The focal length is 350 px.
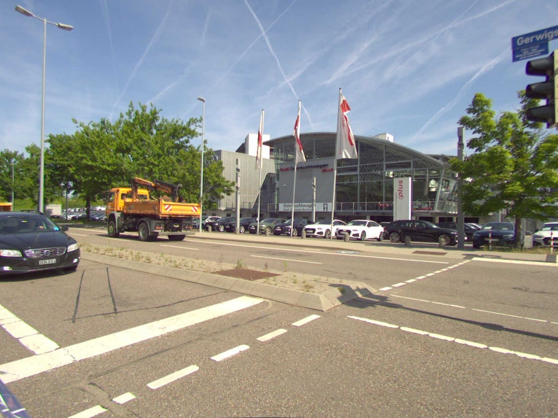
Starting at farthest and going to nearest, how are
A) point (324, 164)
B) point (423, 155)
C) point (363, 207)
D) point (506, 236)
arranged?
point (324, 164) → point (363, 207) → point (423, 155) → point (506, 236)

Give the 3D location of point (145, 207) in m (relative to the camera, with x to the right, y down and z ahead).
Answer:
(-7.21, -0.10, 18.47)

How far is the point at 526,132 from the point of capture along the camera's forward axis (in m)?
15.6

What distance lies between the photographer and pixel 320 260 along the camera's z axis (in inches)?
469

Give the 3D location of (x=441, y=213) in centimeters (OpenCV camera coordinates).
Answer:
(1522, 40, 3324)

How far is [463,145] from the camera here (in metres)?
17.9

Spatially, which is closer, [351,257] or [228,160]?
[351,257]

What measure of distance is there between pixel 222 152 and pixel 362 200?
80.4 feet

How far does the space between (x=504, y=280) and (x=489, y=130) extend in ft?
27.5

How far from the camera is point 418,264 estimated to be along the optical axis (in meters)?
11.2

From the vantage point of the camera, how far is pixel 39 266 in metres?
7.76

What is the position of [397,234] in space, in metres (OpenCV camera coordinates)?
(7.44, 1.57, 22.19)

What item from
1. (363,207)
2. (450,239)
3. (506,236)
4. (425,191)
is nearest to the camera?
(506,236)

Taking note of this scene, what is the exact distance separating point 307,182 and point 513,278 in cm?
3604

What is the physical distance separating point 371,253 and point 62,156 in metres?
37.9

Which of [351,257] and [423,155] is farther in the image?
[423,155]

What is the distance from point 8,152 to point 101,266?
80.4 meters

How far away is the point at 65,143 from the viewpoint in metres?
38.4

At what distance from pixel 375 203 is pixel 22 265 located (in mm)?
34043

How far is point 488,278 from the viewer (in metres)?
8.45

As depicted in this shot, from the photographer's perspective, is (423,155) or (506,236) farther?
(423,155)

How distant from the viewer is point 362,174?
39.7 m

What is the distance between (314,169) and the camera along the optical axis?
144 feet
